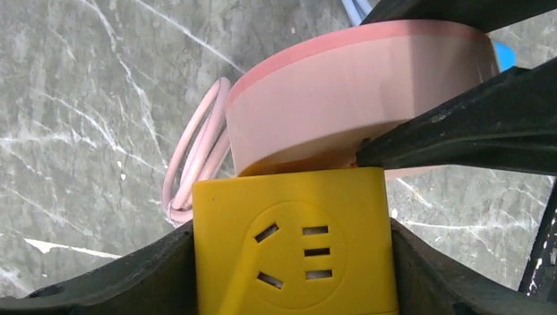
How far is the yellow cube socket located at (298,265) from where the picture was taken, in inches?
4.4 inches
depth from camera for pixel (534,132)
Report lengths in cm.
7.0 centimetres
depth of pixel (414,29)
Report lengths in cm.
10.1 centimetres
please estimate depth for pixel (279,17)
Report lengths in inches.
12.1 inches
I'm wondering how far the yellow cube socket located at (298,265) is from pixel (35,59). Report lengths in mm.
299 millimetres
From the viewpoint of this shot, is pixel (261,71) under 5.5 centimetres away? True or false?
False
